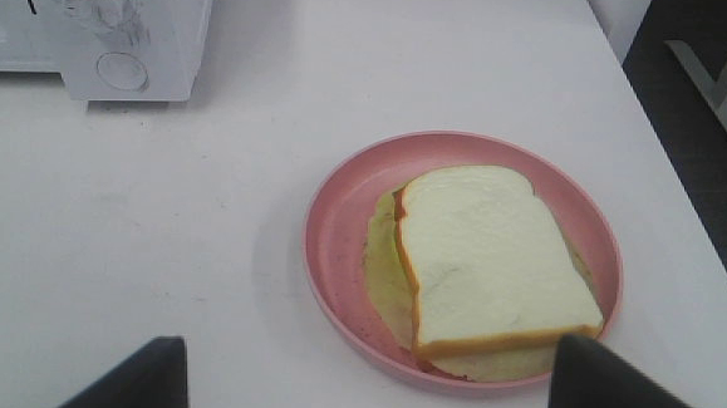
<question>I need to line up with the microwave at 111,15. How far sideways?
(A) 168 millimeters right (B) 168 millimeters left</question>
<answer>(B) 168 millimeters left</answer>
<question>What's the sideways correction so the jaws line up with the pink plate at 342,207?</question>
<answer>15 millimeters left</answer>
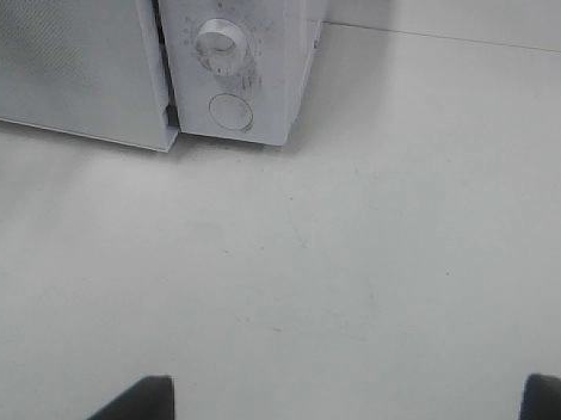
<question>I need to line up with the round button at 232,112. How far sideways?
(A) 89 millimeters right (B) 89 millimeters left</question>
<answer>(B) 89 millimeters left</answer>
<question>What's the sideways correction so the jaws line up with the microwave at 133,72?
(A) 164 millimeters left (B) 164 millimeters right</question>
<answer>(A) 164 millimeters left</answer>
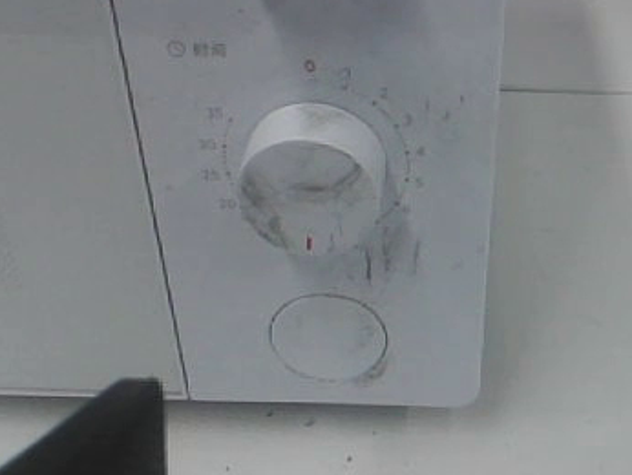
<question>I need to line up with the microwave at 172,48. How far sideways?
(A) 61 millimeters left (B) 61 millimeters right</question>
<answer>(A) 61 millimeters left</answer>
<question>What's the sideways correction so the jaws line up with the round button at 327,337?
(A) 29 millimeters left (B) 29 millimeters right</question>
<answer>(A) 29 millimeters left</answer>
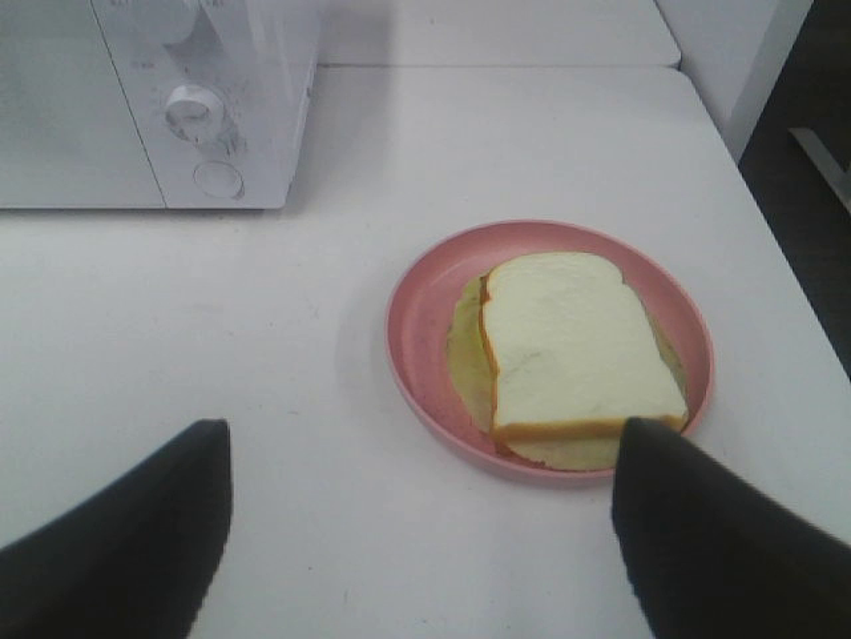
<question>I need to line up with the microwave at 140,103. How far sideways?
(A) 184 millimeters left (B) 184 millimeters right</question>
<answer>(A) 184 millimeters left</answer>
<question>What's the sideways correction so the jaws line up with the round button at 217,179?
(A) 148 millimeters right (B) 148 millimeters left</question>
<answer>(B) 148 millimeters left</answer>
